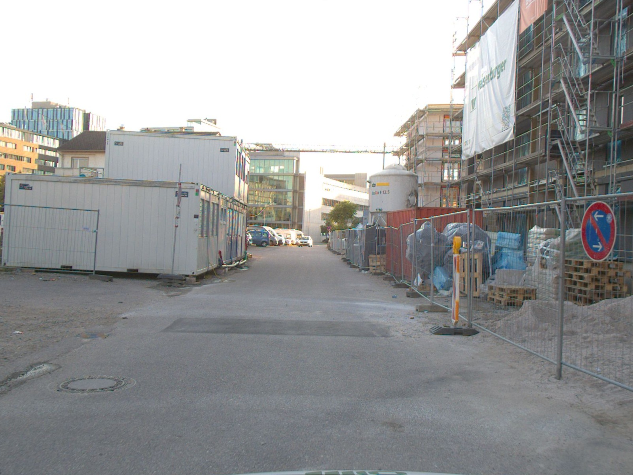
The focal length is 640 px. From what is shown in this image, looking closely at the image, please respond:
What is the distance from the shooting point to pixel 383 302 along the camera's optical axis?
1599 centimetres

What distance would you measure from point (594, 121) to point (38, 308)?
655 inches

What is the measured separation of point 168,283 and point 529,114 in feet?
57.1

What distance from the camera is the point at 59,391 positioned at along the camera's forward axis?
6.27 metres

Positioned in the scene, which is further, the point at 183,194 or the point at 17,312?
the point at 183,194

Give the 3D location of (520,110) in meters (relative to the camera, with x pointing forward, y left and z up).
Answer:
(27.58, -8.86, 5.24)

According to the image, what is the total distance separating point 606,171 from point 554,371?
52.2 ft

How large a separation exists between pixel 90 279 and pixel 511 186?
18171 millimetres

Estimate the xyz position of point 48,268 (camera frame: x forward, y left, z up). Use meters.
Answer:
(20.05, 8.38, -0.92)

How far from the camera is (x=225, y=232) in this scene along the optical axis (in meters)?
27.1

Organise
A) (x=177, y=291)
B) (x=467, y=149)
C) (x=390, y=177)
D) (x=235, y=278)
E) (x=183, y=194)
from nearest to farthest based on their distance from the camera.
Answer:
1. (x=177, y=291)
2. (x=183, y=194)
3. (x=235, y=278)
4. (x=390, y=177)
5. (x=467, y=149)

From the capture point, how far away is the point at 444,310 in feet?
45.9

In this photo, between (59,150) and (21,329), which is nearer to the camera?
(21,329)

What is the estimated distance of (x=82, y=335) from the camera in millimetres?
9697

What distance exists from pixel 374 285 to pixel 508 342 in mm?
12253

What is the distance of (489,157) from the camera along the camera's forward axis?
1341 inches

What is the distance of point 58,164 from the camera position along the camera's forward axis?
77070mm

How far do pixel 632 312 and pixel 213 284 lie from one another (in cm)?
1357

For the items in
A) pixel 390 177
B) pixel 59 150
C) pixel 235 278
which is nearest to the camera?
pixel 235 278

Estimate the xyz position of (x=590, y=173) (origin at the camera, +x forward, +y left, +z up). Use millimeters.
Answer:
(20104, -8648, 1930)

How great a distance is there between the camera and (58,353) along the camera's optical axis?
26.3 ft

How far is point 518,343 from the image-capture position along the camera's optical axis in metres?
9.46

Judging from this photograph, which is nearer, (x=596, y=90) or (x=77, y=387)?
(x=77, y=387)
